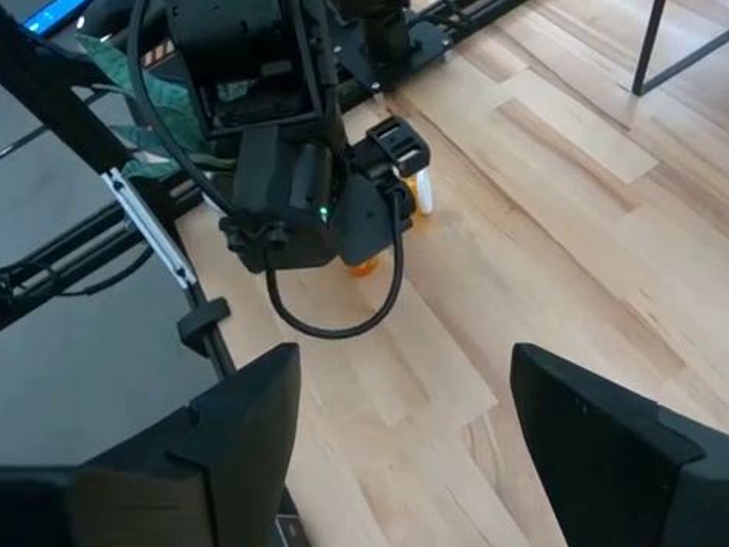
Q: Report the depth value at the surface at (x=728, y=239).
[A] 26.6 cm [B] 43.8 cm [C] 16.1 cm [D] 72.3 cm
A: [B] 43.8 cm
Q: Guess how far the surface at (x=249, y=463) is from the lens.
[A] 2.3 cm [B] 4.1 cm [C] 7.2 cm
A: [C] 7.2 cm
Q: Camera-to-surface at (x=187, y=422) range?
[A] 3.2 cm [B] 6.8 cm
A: [B] 6.8 cm
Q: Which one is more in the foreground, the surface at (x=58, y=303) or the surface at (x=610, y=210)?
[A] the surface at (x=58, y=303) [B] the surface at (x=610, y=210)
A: [B] the surface at (x=610, y=210)
